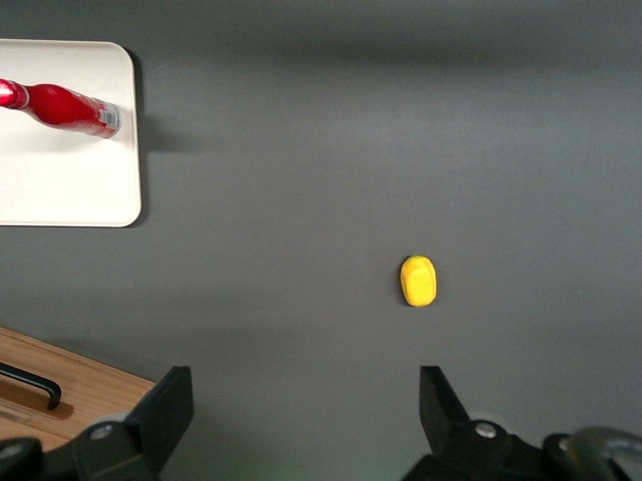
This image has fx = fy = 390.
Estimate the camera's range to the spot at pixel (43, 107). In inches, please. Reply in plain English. The distance between the lens and the spot at pixel (43, 107) is 16.9 inches.
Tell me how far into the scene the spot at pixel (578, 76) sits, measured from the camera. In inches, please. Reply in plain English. The spot at pixel (578, 76) has a depth from the camera of 22.9 inches.
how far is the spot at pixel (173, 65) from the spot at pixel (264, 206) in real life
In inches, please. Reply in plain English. distance from the spot at pixel (264, 206) to the spot at pixel (173, 65) is roughly 9.6 inches
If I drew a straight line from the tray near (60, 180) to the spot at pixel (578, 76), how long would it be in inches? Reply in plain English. Straight-line distance, the tray near (60, 180) to the spot at pixel (578, 76): 31.5 inches.
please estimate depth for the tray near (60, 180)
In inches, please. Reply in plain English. The depth at the tray near (60, 180) is 22.9 inches.
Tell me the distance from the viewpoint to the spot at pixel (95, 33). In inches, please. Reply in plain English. The z-distance from the camera to the spot at pixel (95, 33) is 21.7 inches.
